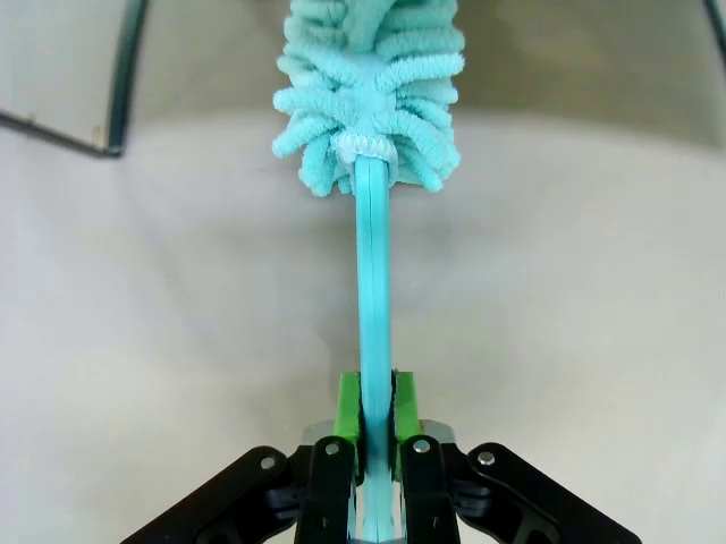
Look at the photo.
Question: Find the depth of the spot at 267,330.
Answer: About 7.3 inches.

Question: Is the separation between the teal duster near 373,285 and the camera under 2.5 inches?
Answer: No.

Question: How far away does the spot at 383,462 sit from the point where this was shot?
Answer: About 4.9 inches.

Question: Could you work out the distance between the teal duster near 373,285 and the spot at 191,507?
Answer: About 3.3 inches.

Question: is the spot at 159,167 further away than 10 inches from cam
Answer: No.

